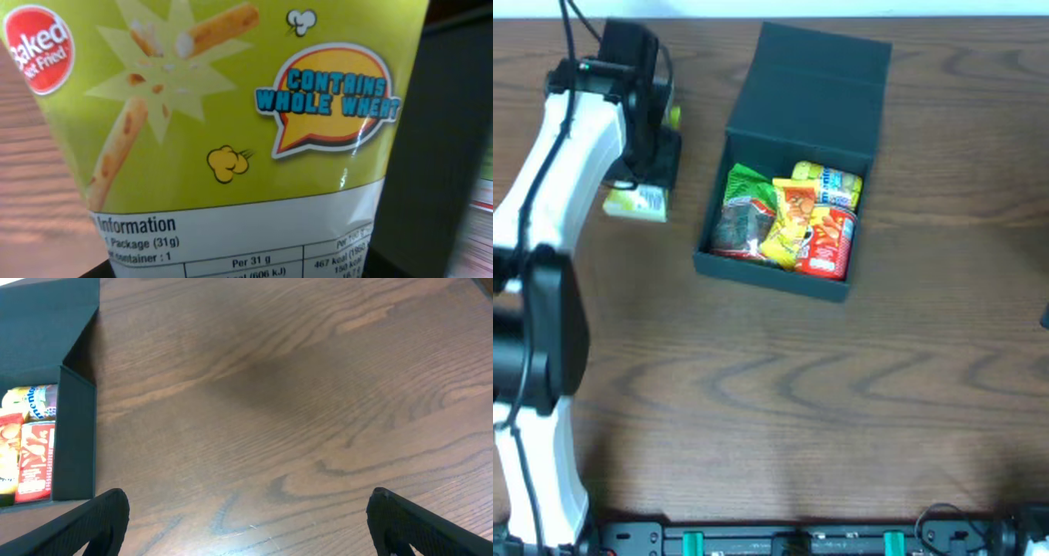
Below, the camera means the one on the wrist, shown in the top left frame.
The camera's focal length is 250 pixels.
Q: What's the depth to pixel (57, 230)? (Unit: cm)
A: About 19.9 centimetres.
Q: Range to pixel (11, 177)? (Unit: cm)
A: About 19.0 centimetres.
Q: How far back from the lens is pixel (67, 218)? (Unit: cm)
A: About 19.6 centimetres.
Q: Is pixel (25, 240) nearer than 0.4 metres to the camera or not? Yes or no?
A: Yes.
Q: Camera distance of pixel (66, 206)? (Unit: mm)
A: About 194 millimetres.
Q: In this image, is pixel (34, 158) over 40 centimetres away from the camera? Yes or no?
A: No.
